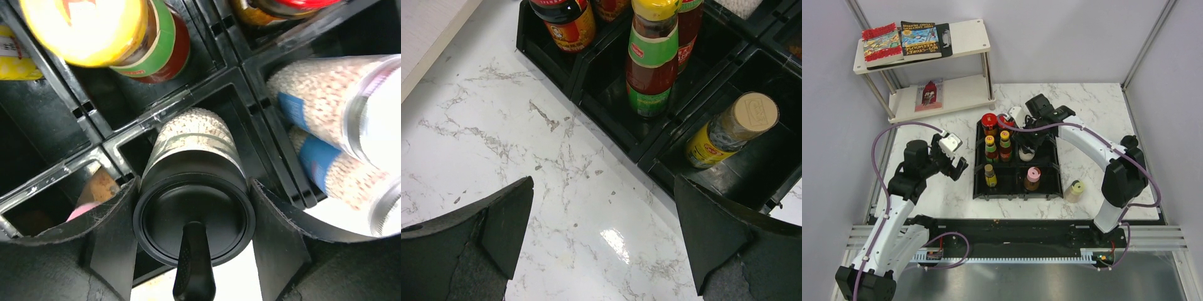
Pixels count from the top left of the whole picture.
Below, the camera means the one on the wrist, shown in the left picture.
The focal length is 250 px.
- lateral correction for the black tray at (75, 113): left
- lateral gap from the gripper to the black-capped spice jar at (190, 135) (cm): 0.3 left
- the black tray at (75, 113) depth along approach from the fingertips (cm): 6.3
- gripper approach distance the black-capped spice jar at (190, 135) (cm): 2.2
